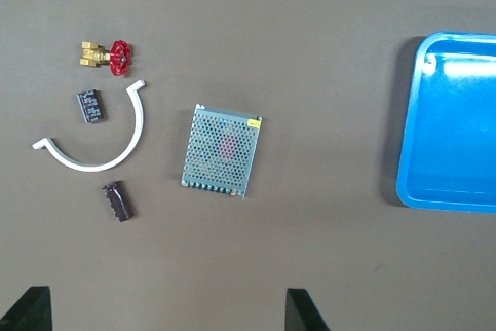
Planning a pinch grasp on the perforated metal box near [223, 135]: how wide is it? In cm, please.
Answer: I'd say 10.0 cm.
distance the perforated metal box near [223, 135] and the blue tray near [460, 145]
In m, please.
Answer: Roughly 0.380 m in a straight line.
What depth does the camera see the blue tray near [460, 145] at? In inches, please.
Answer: It's about 24.6 in away.
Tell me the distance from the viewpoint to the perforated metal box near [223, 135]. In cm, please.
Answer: That's 59.2 cm.
